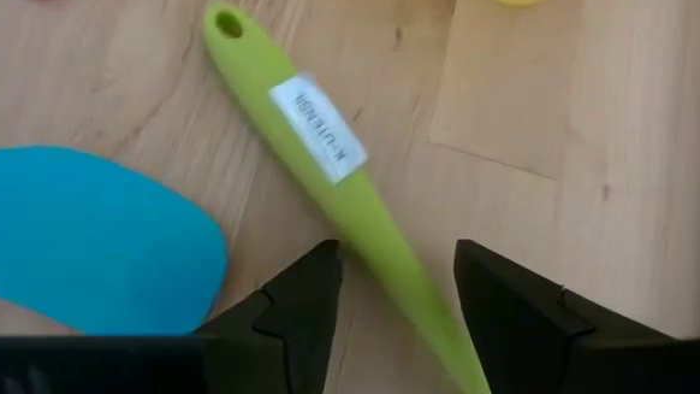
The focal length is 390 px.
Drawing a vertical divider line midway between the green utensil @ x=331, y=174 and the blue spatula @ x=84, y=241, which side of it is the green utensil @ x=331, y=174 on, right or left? right
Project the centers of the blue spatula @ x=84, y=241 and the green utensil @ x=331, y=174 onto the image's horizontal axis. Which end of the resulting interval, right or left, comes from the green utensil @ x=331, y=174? right
